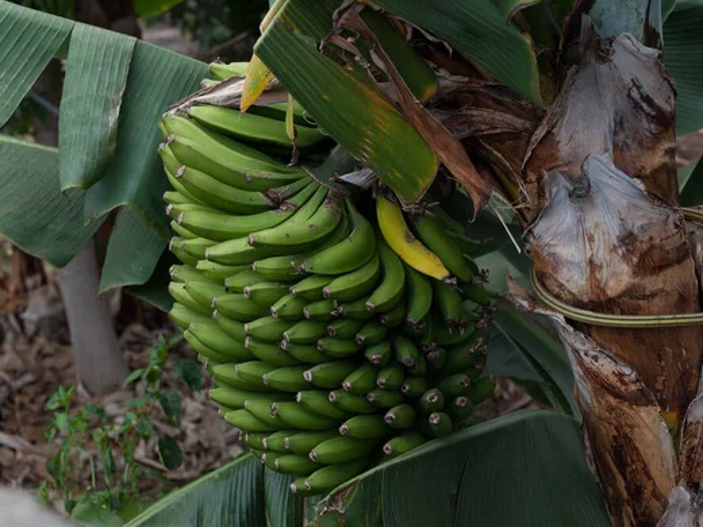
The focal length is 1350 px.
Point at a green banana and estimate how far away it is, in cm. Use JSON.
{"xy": [241, 222], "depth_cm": 175.2}
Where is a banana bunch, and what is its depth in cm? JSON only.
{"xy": [317, 302], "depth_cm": 172.5}
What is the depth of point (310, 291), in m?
1.716
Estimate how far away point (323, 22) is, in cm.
154.7
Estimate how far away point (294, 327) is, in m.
1.733
